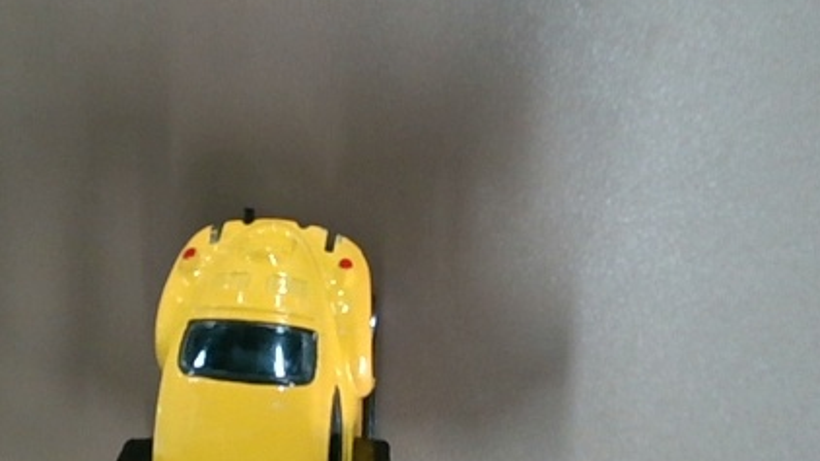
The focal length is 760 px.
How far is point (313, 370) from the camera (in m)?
0.137
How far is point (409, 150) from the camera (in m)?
0.158
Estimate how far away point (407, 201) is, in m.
0.160
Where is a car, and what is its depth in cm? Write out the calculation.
Pixel: (267, 298)
Opposite edges: (155, 433), (355, 438)
Apparent size = √((355 − 155)² + (438 − 433)²) = 200 px
Real size ≈ 3.8 cm
Depth = focal length × real size / apparent size = 760 × 3.8 / 200 = 14.4 cm
